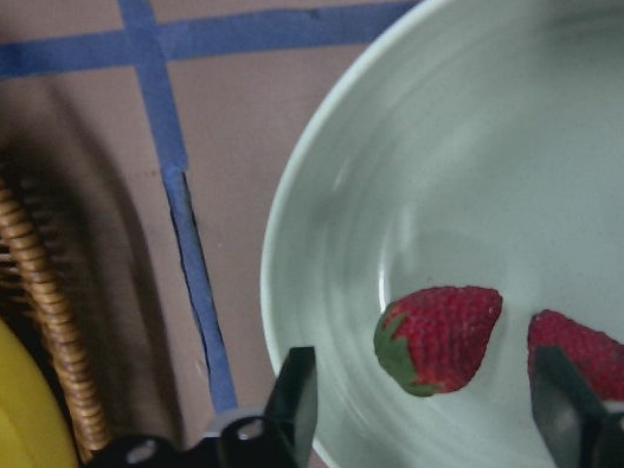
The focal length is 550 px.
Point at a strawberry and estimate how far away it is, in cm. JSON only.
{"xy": [432, 333], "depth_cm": 15.7}
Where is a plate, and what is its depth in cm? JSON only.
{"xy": [540, 140], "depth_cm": 15.0}
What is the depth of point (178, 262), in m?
0.184
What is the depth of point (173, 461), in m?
0.101
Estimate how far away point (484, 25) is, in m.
0.130
